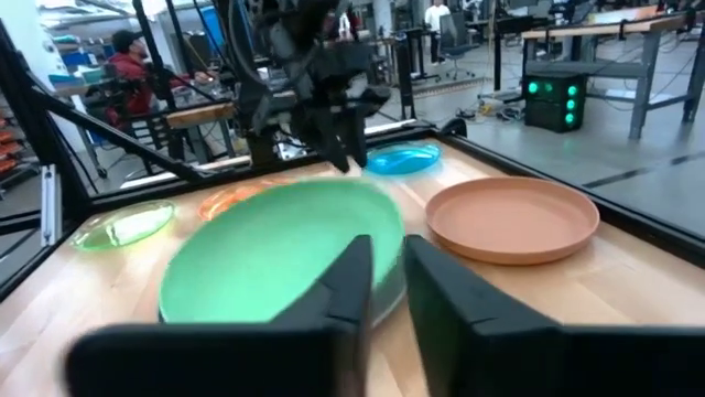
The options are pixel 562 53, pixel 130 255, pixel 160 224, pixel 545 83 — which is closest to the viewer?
pixel 130 255

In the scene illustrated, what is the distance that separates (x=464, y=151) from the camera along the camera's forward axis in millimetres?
677

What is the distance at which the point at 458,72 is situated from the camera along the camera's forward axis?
498.4cm

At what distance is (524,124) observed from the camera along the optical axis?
4.01m

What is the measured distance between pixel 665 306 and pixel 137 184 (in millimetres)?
849

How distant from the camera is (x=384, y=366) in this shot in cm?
26.9

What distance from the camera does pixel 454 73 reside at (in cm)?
496.7

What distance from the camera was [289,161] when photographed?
0.74m

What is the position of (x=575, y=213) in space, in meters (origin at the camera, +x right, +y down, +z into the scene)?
(0.265, 0.016, 0.420)

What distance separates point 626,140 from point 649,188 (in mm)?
1030

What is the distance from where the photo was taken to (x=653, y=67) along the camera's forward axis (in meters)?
3.00

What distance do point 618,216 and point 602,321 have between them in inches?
6.44

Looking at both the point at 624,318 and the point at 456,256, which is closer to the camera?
the point at 624,318

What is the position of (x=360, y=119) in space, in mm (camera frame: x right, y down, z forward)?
(11, -100, 446)

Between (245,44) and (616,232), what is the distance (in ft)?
2.04

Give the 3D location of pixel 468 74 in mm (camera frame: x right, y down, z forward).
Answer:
(1621, -1738, 4935)

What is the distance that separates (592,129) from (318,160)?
3736 mm

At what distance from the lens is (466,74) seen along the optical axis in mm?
4945

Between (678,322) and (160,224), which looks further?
(160,224)

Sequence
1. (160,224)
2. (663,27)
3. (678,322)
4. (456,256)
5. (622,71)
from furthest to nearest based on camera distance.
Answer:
(622,71) > (663,27) > (160,224) > (456,256) > (678,322)

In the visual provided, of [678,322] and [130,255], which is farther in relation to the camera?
[130,255]

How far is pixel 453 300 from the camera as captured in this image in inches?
2.66

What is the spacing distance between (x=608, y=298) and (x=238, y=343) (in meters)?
0.35
